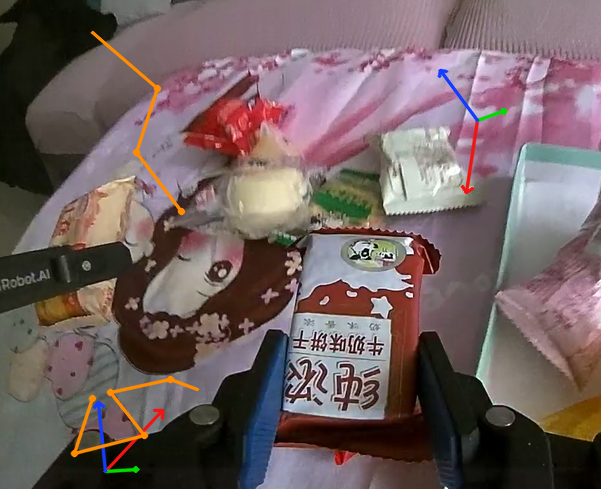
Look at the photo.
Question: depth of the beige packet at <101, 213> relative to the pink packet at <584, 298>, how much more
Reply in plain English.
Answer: 0.072m behind.

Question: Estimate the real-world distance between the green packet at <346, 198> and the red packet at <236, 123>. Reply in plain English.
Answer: Estimated: 0.123m.

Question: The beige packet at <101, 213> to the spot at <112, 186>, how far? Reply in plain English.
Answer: roughly 0.020m

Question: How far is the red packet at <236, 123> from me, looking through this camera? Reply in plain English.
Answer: Close to 0.315m.

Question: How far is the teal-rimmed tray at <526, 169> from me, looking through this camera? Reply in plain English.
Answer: Approximately 0.223m.

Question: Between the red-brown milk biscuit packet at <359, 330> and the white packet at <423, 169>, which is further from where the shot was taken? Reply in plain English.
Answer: I think the white packet.

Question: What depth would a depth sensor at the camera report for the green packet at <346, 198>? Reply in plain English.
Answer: I'd estimate 0.254m.

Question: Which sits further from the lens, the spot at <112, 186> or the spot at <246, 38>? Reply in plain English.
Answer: The farther one is the spot at <246, 38>.

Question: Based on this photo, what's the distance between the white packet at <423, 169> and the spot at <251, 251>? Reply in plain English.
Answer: Roughly 0.131m in a straight line.

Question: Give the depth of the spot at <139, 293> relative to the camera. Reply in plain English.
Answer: The spot at <139, 293> sits about 0.300m away.

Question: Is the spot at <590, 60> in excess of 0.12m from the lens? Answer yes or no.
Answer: yes

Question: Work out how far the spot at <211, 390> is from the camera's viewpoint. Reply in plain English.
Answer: 0.226m.

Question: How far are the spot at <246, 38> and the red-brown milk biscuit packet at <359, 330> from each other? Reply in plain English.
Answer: About 0.608m apart.

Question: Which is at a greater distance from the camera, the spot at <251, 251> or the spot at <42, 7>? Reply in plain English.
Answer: That would be the spot at <42, 7>.

